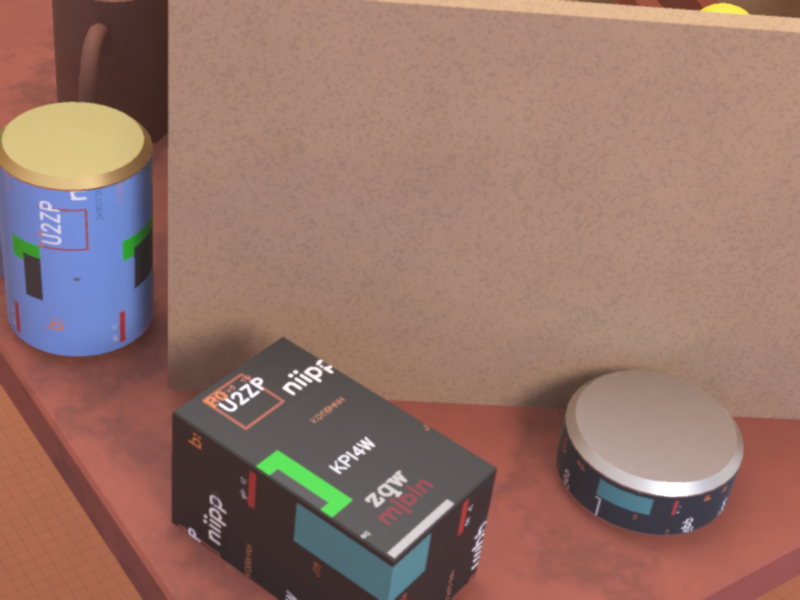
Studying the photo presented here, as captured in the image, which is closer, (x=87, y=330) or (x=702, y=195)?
(x=702, y=195)

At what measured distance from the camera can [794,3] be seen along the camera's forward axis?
871mm

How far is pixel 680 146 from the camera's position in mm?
637

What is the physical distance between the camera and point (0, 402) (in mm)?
1810

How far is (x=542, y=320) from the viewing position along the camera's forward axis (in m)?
0.697

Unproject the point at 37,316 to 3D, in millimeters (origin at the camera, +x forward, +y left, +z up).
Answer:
(708, 179, -8)

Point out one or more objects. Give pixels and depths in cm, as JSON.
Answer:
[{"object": "mug", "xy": [114, 57], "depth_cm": 83.5}, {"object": "can", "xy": [648, 452], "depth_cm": 66.4}]

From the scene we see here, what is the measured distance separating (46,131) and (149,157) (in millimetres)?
51

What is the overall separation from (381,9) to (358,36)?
0.051ft

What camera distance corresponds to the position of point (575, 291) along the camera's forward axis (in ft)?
2.253

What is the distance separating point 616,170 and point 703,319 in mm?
102

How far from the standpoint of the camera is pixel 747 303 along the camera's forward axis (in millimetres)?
696

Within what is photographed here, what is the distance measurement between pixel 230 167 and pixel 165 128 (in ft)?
0.888

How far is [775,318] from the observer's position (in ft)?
2.305

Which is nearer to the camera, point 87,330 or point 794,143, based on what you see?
point 794,143

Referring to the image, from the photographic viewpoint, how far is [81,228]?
0.672 metres

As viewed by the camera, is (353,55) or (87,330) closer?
(353,55)

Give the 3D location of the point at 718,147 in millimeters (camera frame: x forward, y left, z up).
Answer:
(639, -141, 68)
